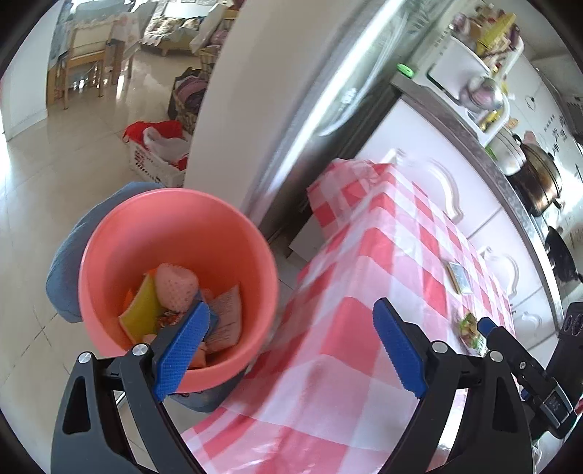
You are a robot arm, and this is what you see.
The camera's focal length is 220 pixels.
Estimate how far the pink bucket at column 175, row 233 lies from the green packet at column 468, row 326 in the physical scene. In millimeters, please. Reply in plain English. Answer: The straight-line distance between the green packet at column 468, row 326 and the pink bucket at column 175, row 233 is 425 millimeters.
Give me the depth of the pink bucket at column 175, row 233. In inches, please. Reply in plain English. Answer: In camera coordinates, the pink bucket at column 175, row 233 has a depth of 11.3 inches.
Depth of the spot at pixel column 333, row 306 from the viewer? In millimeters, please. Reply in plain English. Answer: Measured from the camera, the spot at pixel column 333, row 306 is 184 millimeters away.
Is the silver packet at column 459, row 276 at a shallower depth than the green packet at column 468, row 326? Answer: No.
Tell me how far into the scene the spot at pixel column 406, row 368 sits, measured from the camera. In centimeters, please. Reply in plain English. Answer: Relative to the camera, the spot at pixel column 406, row 368 sits at a depth of 6.9 centimeters.
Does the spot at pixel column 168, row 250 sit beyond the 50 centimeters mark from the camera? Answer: No.
